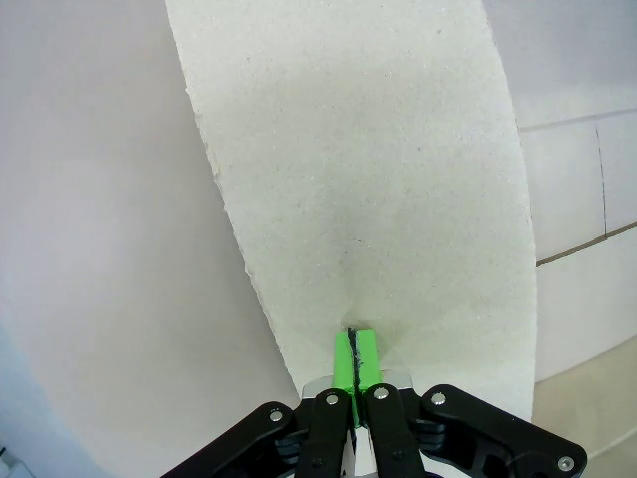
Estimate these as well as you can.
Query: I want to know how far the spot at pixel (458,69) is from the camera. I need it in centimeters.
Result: 11.3
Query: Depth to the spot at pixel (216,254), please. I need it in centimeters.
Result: 22.9
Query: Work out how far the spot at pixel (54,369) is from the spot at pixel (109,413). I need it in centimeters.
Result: 6.4
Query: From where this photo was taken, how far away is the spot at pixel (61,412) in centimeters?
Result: 26.1
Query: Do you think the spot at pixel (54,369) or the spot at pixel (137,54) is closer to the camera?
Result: spot at pixel (137,54)
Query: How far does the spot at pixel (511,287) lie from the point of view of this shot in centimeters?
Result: 13.4
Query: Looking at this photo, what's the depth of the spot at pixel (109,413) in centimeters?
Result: 26.4
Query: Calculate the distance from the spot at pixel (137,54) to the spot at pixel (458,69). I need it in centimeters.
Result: 18.4
